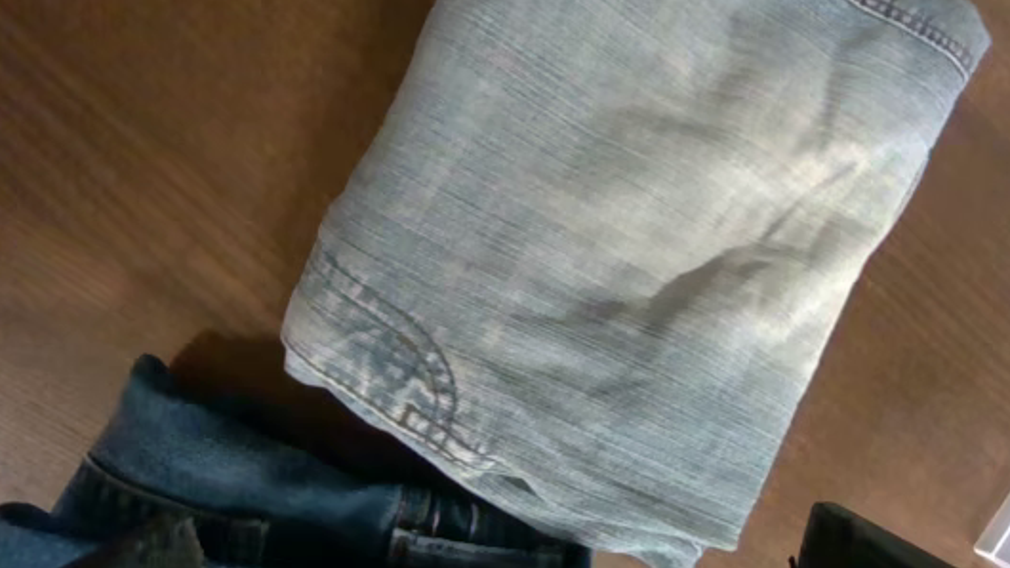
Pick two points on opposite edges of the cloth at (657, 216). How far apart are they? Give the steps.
Physical size ~ 18.1 cm
Opposite edges: (402, 87), (839, 308)
Apparent size = sqrt((839 - 402)**2 + (308 - 87)**2) = 490 px
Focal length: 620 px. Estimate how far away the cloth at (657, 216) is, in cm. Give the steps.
Distance = focal length * physical size / apparent size = 620 * 18.1 / 490 = 22.9 cm
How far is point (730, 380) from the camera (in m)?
0.222
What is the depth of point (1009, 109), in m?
0.297
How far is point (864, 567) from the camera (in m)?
0.079
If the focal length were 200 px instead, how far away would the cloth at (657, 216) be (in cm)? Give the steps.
Distance = focal length * physical size / apparent size = 200 * 18.1 / 490 = 7.4 cm
